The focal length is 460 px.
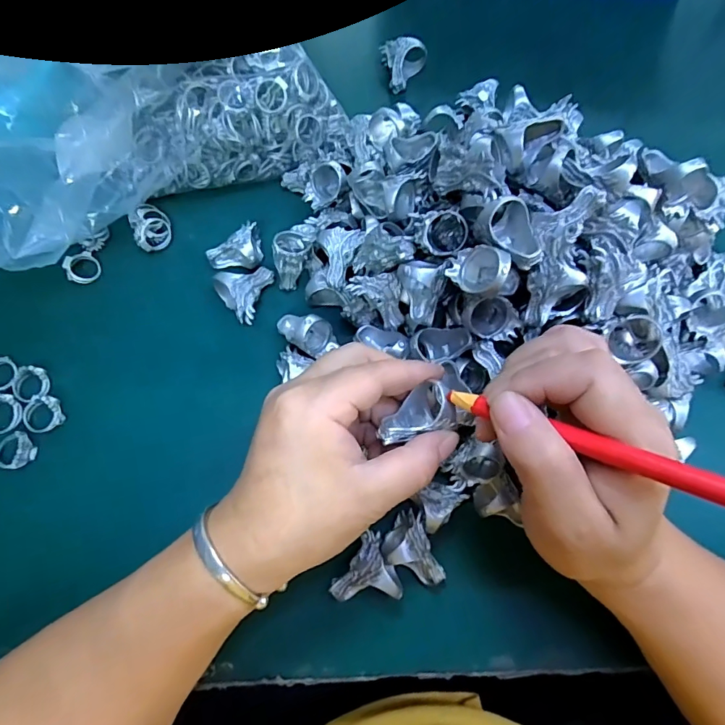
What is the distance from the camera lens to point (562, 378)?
0.169 meters

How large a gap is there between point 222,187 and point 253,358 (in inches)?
5.07

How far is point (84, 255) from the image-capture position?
0.311 m

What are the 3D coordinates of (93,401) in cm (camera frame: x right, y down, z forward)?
(-17.1, 2.5, 29.1)

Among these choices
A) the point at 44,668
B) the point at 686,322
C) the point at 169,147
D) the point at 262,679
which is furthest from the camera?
the point at 169,147

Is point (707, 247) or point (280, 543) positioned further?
point (707, 247)

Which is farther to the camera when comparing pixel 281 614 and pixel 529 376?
pixel 281 614

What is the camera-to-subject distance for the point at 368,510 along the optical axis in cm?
19.3

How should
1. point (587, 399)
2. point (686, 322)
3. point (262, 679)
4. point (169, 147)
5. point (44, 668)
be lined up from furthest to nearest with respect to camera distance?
point (169, 147) → point (686, 322) → point (262, 679) → point (44, 668) → point (587, 399)

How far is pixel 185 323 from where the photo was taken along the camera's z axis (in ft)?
1.024

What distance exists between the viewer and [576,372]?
16.7 centimetres

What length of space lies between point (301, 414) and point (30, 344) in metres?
0.224

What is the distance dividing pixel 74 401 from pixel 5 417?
0.122 ft

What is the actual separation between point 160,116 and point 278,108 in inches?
3.10

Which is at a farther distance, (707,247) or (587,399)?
(707,247)

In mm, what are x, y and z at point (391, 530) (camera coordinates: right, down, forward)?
(16, 96, 262)

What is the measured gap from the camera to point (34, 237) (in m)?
0.269

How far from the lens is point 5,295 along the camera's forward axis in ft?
1.011

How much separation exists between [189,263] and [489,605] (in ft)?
0.943

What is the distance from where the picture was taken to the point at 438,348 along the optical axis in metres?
0.280

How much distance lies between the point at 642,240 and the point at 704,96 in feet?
0.819

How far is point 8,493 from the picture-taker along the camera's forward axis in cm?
26.6

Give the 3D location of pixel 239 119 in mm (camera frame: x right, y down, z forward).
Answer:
(-80, -158, 297)
